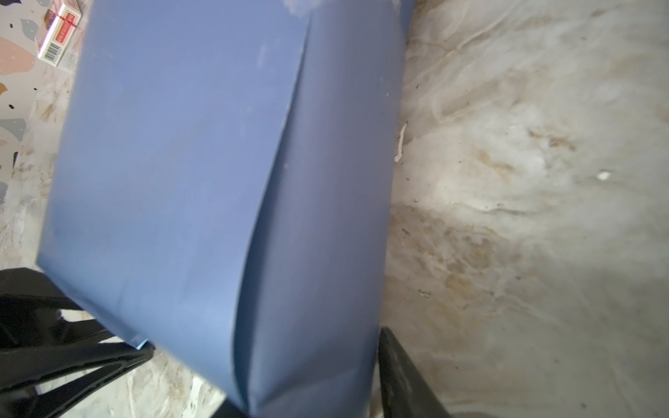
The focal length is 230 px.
- farther from lens, the spot at pixel column 420, row 37 or the spot at pixel column 320, row 82: spot at pixel column 420, row 37
- nearer item, the spot at pixel column 122, row 138 vs the spot at pixel column 51, row 67: spot at pixel column 122, row 138
- the spot at pixel column 515, row 198 → the spot at pixel column 441, row 171 length (meters): 0.03
- depth reading for the spot at pixel column 515, row 198 (meters): 0.09
